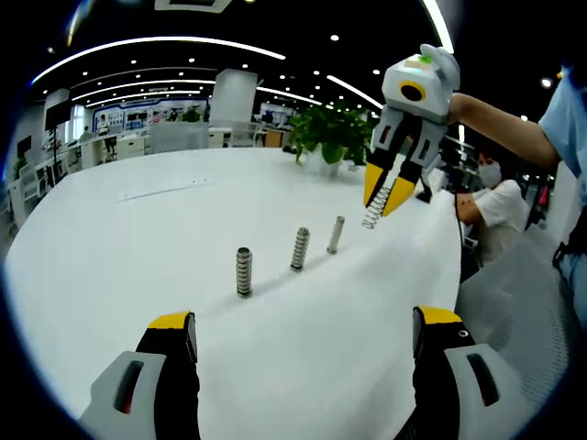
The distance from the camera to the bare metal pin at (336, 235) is 28.4 cm.
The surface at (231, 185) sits 48.3 cm from the camera.
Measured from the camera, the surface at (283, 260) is 26.3 cm away.
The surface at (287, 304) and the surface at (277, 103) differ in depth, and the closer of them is the surface at (287, 304).
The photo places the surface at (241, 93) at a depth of 443.3 cm.
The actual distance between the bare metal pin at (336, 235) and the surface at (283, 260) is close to 8.5 cm.
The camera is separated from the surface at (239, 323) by 16.5 cm.
